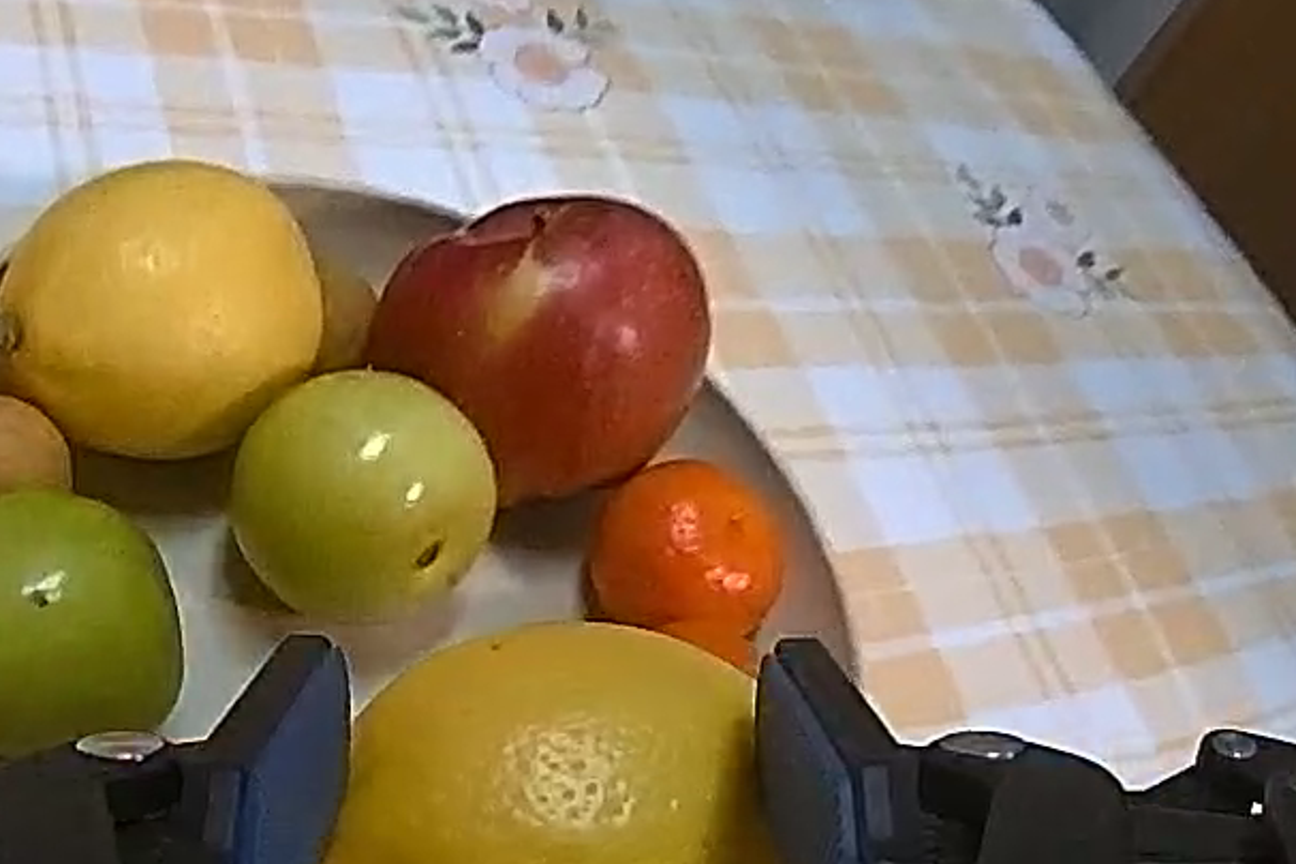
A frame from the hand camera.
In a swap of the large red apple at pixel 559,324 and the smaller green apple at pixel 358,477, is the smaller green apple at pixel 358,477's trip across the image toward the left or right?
right
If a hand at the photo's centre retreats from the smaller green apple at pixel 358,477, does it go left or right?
right
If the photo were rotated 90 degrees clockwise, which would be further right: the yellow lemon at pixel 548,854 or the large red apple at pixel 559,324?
the large red apple
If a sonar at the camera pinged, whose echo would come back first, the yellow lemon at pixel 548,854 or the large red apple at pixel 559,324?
the yellow lemon
